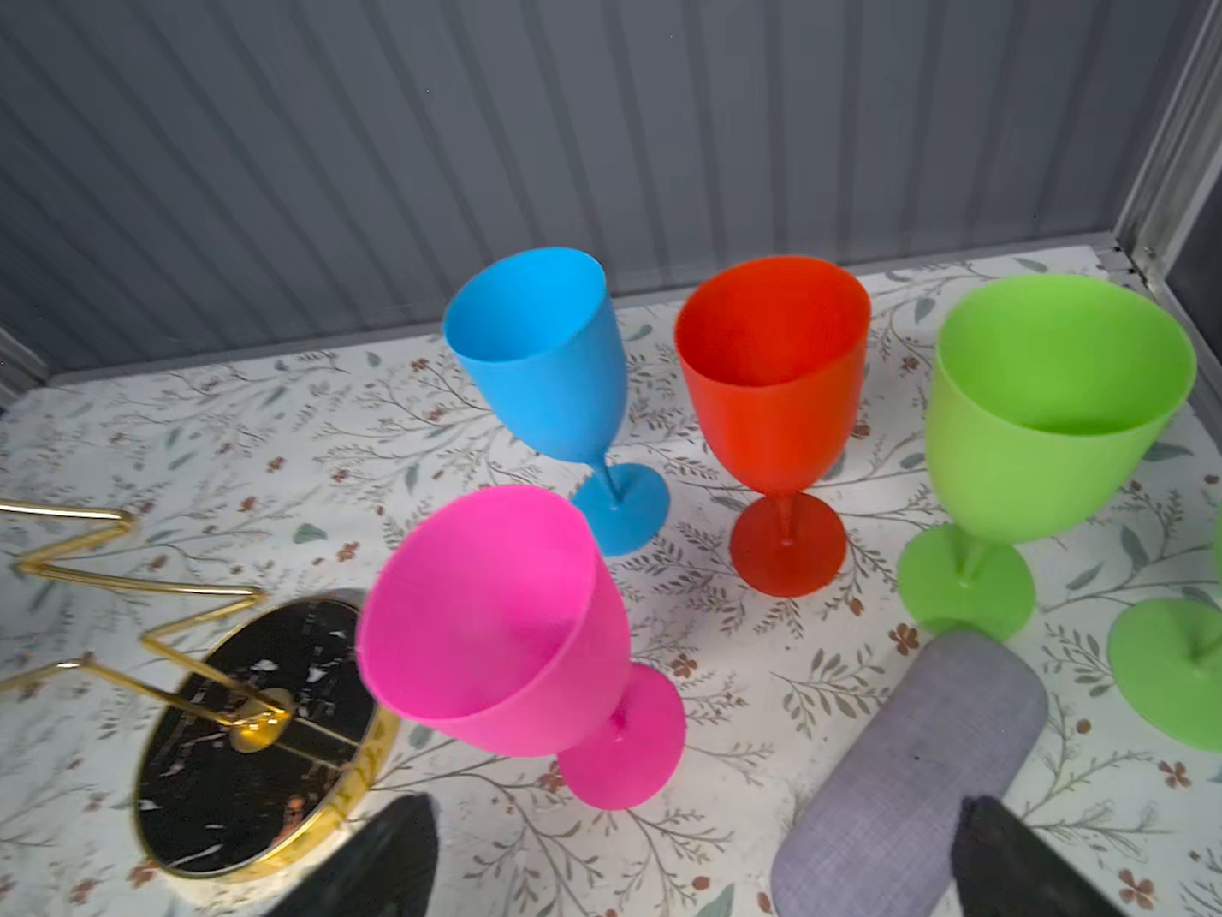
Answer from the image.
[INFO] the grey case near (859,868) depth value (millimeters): 241
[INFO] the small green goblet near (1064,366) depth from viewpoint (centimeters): 24.5
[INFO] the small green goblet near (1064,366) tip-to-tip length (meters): 0.182
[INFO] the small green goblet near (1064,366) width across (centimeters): 7.7
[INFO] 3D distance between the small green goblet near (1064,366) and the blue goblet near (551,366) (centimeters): 22.5
